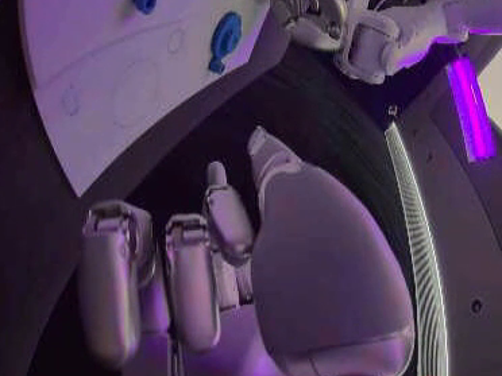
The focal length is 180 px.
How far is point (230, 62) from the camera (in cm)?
31.6
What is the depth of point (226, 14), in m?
0.20
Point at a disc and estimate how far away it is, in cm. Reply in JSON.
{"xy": [227, 35], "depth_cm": 22.2}
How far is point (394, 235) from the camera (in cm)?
147.4
